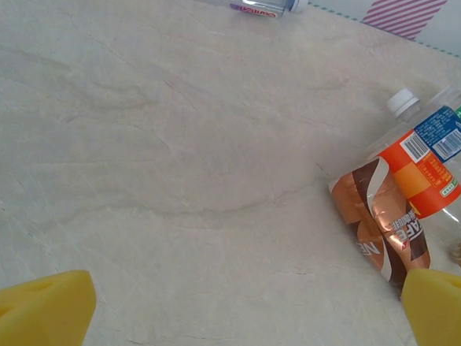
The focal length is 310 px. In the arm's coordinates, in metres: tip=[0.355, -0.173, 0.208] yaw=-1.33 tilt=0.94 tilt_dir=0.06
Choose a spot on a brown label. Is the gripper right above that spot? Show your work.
Brown label: at (381, 225)
Going straight down, the gripper lands at: (194, 309)
Offset right in the picture ≈ 0.150 m
Offset up in the picture ≈ 0.064 m
Picture right, in the arm's axes = (cos(yaw), sin(yaw)) = (cos(-1.33), sin(-1.33)) = (0.238, -0.971)
Picture up, in the arm's axes = (-sin(yaw), cos(yaw)) = (0.971, 0.238)
Move = offset right × picture right + offset up × picture up = 0.150 × (0.238, -0.971) + 0.064 × (0.971, 0.238) = (0.098, -0.130) m
New position = tip + move = (0.355, -0.173) + (0.098, -0.130) = (0.453, -0.303) m
Length of the move = √(0.098² + (-0.130)²) = 0.163 m
Lined up (within 0.02 m)? 0.163 ≥ 0.02, so no
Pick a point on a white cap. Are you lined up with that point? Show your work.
White cap: at (403, 102)
Going straight down, the gripper lands at: (194, 309)
Offset right in the picture ≈ 0.212 m
Offset up in the picture ≈ 0.208 m
Picture right, in the arm's axes = (cos(yaw), sin(yaw)) = (cos(-1.33), sin(-1.33)) = (0.238, -0.971)
Picture up, in the arm's axes = (-sin(yaw), cos(yaw)) = (0.971, 0.238)
Move = offset right × picture right + offset up × picture up = 0.212 × (0.238, -0.971) + 0.208 × (0.971, 0.238) = (0.252, -0.156) m
New position = tip + move = (0.355, -0.173) + (0.252, -0.156) = (0.607, -0.329) m
Length of the move = √(0.252² + (-0.156)²) = 0.296 m
Lined up (within 0.02 m)? 0.296 ≥ 0.02, so no
